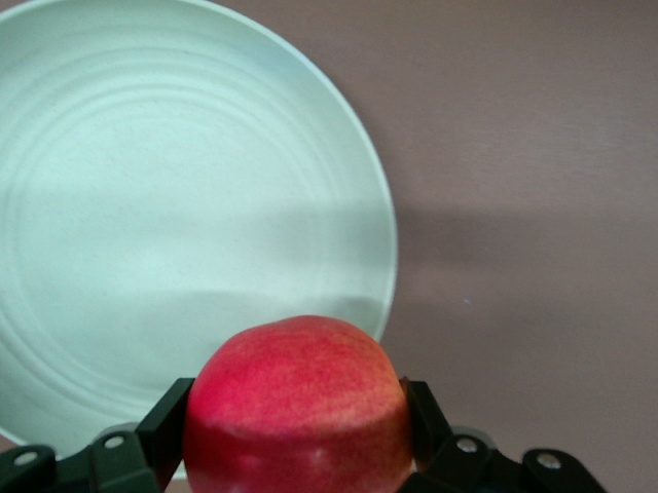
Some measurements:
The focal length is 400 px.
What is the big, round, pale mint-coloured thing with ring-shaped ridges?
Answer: It is a plate.
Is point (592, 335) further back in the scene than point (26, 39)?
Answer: Yes
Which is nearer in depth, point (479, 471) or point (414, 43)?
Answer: Point (479, 471)
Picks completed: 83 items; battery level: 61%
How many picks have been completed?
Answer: 83 items
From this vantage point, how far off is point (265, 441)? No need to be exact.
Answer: 11 cm
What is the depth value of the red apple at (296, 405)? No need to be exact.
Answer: 11 cm
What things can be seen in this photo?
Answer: Red apple, plate, black gripper fingers, brownish surface
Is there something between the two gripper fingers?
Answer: Yes, there is.
